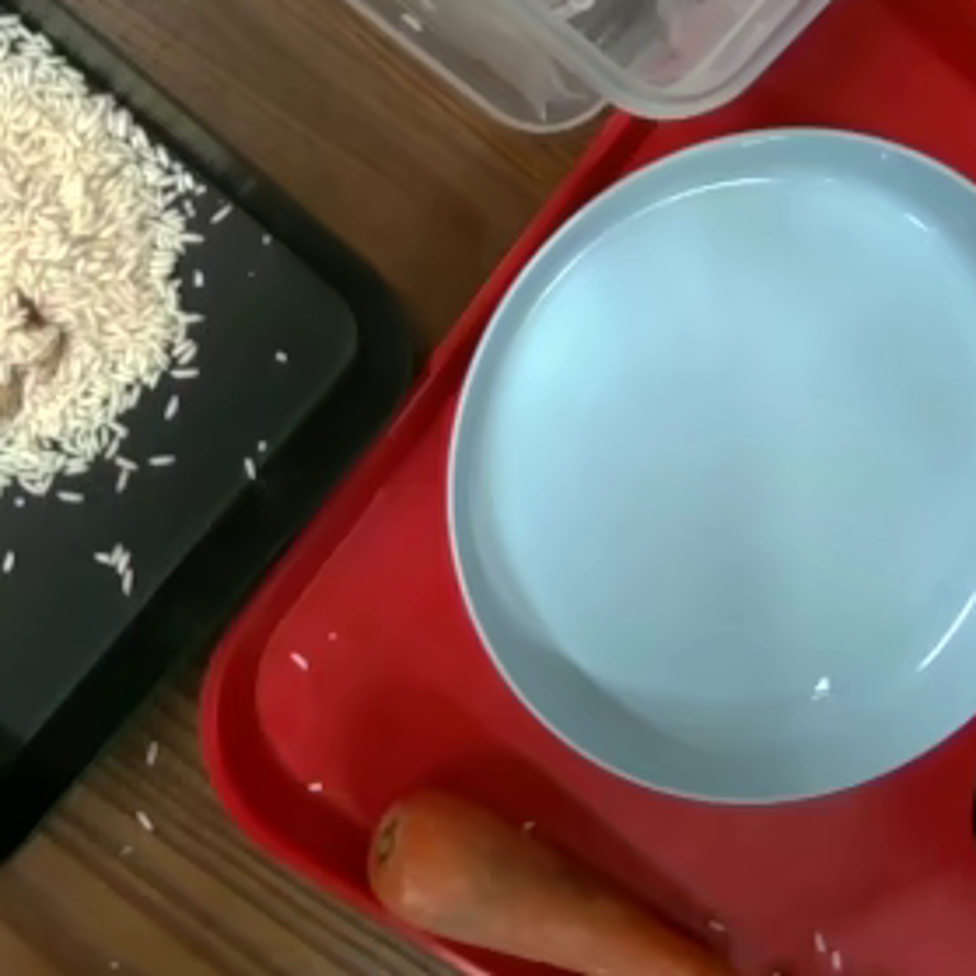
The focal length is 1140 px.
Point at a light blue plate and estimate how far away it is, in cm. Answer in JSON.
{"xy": [774, 453], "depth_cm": 32.5}
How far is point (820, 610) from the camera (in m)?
0.333
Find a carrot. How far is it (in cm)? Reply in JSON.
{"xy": [519, 890], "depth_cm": 30.0}
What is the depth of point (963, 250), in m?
0.317
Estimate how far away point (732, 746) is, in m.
0.330
